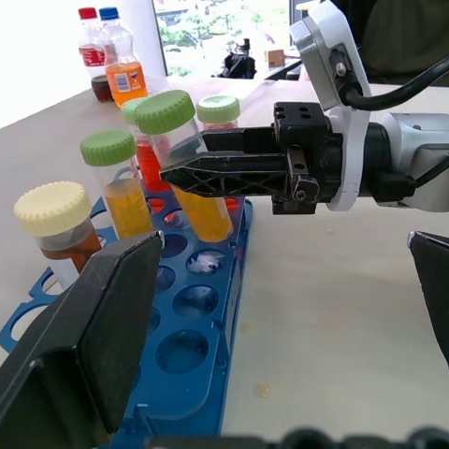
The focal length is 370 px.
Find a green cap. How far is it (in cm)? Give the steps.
Location: (112, 147)
Endpoints: (81, 153), (134, 144)
Span in pixels = √((134 - 81)² + (153 - 144)²) = 54 px
True span ≈ 3.4 cm
Depth = focal length × true span / span in pixels = 370 × 3.4 / 54 = 23.3 cm
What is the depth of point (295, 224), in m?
0.354
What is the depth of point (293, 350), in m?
0.246
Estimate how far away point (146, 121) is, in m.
0.202
